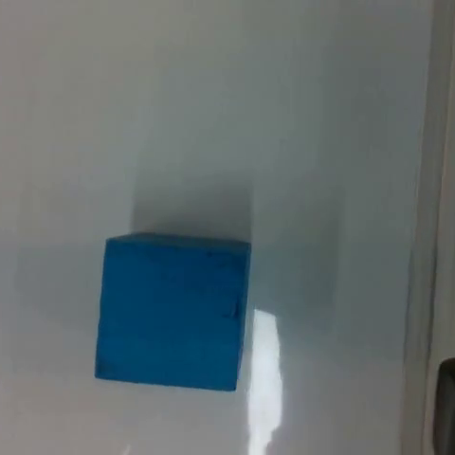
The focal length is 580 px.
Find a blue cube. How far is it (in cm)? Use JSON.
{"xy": [172, 311], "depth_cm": 19.7}
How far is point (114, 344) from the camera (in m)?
0.198
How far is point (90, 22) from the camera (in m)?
0.249
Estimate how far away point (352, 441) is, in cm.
24.7
